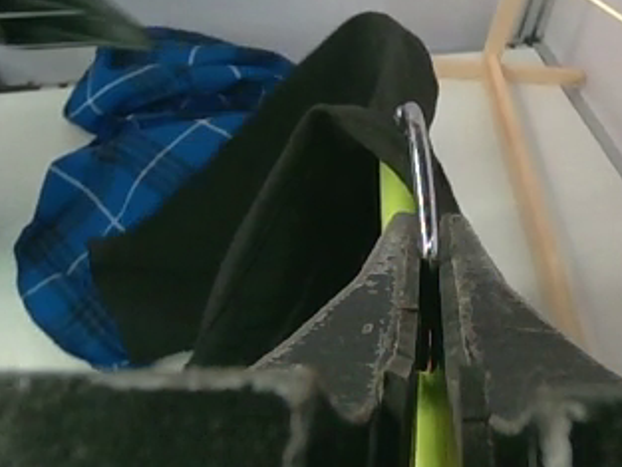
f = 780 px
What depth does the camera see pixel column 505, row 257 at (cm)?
83.9 centimeters
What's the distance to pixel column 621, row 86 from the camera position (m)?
0.953 meters
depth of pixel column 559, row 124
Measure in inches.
38.9 inches
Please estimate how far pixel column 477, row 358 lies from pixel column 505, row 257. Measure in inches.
30.8 inches
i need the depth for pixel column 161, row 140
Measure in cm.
76.0 centimeters
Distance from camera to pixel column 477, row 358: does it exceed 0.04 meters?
Yes
